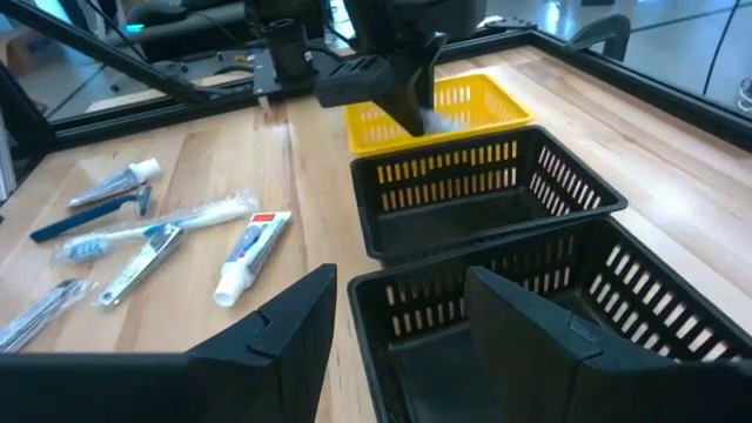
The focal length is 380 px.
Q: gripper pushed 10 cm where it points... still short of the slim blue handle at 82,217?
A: yes
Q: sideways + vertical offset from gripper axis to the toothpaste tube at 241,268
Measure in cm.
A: left 10 cm; down 8 cm
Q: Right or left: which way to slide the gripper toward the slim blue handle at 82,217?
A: left
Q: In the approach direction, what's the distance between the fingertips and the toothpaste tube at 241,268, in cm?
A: 15 cm
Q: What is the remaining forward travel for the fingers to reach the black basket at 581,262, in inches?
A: 4 in
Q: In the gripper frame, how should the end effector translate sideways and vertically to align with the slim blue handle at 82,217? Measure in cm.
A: left 30 cm; down 8 cm
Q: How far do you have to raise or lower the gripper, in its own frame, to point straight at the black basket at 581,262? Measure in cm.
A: down 5 cm
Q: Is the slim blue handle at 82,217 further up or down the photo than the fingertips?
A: up
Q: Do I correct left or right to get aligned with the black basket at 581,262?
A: right
